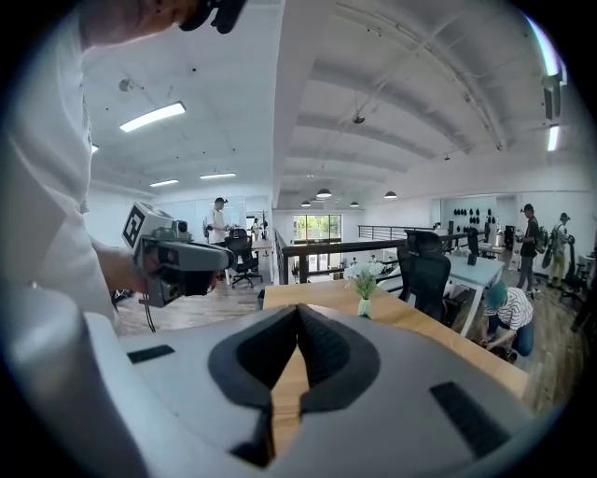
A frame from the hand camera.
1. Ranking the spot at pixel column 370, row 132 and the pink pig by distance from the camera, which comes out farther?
Not in view
